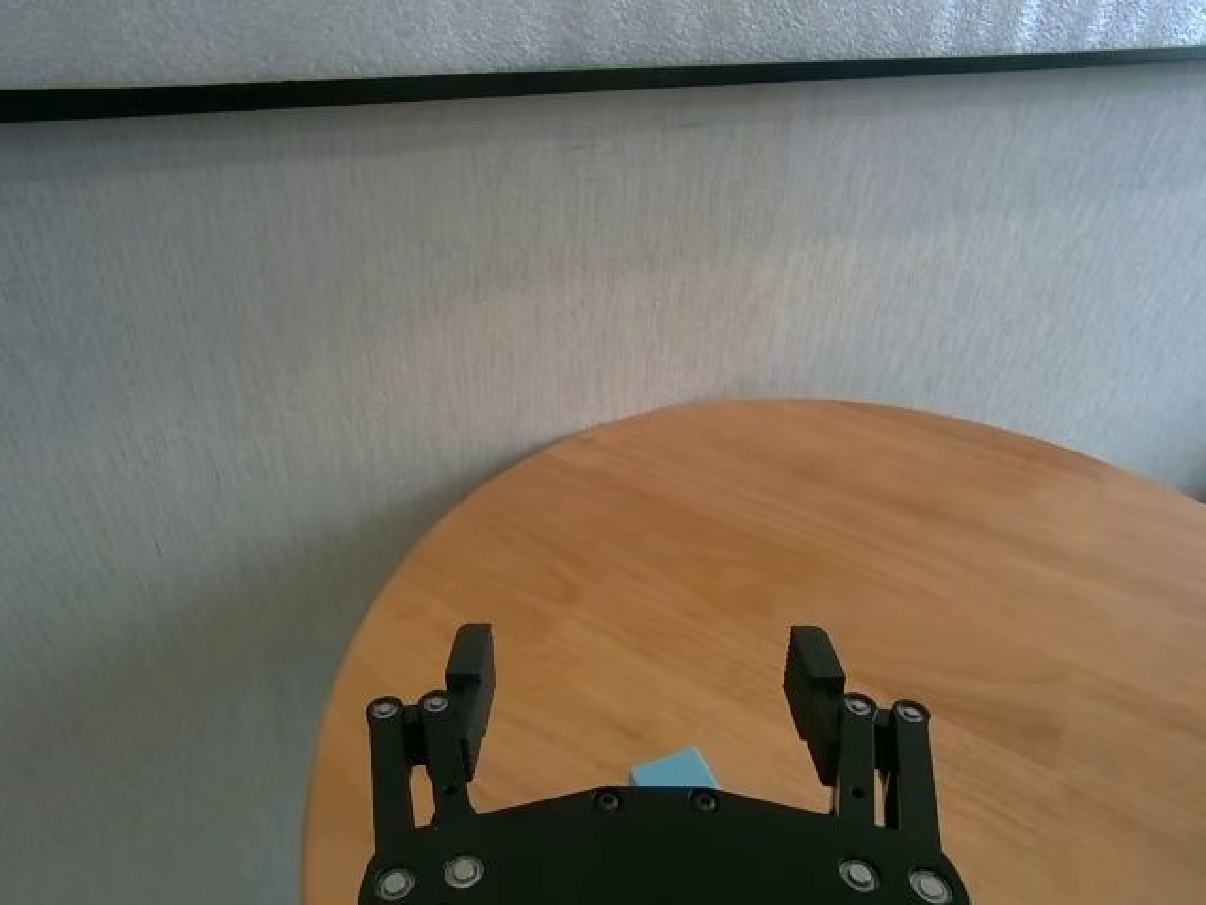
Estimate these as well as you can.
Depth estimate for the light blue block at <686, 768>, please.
29.8 cm
